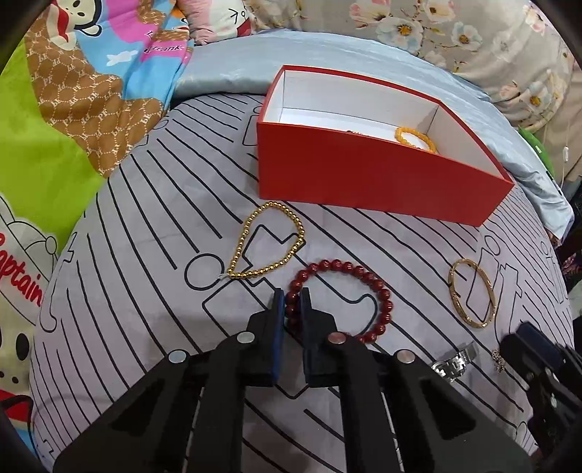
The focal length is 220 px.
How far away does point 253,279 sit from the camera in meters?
0.133

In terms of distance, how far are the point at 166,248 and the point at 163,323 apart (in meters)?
0.052

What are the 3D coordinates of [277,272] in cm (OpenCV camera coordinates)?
(-0.8, 2.2, 13.7)

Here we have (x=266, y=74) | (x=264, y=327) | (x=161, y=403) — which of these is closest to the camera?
(x=161, y=403)

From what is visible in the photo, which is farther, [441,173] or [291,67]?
[291,67]

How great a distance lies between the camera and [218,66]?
0.294m

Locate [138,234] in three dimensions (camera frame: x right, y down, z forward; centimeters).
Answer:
(-11.6, -0.1, 14.1)

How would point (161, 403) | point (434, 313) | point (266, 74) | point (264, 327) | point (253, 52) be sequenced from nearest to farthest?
point (161, 403) → point (264, 327) → point (434, 313) → point (266, 74) → point (253, 52)

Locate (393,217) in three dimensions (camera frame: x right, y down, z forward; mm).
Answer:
(83, -16, 169)

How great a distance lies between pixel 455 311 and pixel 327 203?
13.2cm

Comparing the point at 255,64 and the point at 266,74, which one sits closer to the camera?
the point at 266,74

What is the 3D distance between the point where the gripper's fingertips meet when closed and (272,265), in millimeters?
21

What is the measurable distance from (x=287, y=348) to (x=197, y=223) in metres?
0.104

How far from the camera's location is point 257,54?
1.182 ft

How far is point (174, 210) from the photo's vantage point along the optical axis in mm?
156

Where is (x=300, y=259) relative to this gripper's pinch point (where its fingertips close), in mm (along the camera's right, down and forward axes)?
(6, -20, 13)

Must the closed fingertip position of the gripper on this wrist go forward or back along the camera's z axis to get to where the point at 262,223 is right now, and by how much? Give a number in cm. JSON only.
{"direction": "forward", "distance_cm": 2.6}

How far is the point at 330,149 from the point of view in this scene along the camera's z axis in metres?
0.128

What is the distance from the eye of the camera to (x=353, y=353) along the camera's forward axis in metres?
0.068

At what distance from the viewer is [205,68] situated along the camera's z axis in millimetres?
288

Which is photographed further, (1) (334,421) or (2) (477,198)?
(2) (477,198)

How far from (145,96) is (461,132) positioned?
17.59 inches

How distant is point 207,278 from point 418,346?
0.463 ft

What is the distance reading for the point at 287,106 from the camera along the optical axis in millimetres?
267

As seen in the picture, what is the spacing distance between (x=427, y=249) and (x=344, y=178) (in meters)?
0.087

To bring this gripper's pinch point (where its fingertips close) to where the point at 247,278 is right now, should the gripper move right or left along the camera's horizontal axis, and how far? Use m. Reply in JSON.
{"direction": "left", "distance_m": 0.026}

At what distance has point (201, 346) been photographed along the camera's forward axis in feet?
0.349
